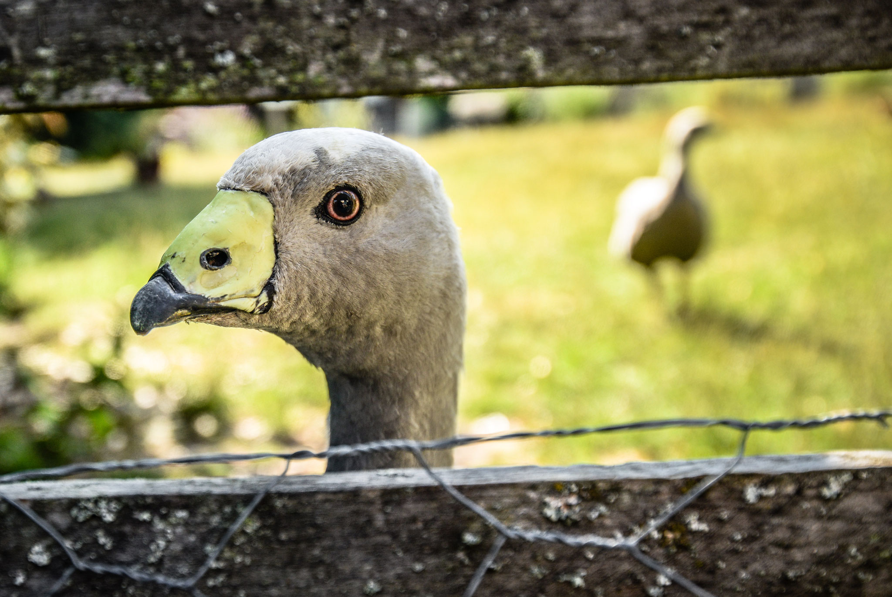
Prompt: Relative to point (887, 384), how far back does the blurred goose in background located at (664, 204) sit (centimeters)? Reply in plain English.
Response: Close to 67.7 cm.

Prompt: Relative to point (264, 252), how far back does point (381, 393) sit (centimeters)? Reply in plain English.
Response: Close to 12.8 cm.

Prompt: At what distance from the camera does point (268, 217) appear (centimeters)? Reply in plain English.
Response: It's 68.7 cm away.

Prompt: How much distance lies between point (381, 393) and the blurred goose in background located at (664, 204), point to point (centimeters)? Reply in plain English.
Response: 193.1 cm

